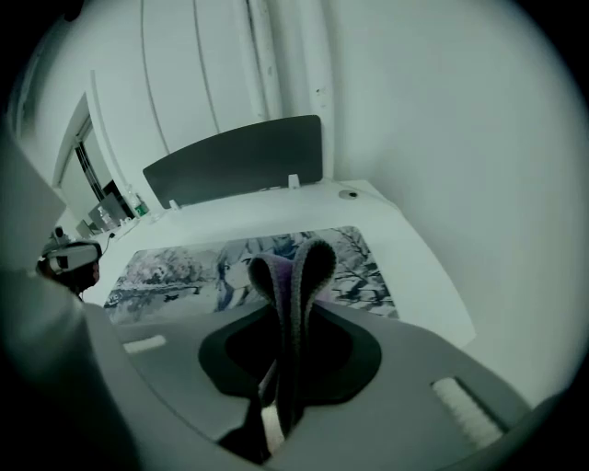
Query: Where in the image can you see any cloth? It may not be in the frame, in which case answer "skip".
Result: (295, 274)
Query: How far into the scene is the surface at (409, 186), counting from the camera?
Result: ~387mm
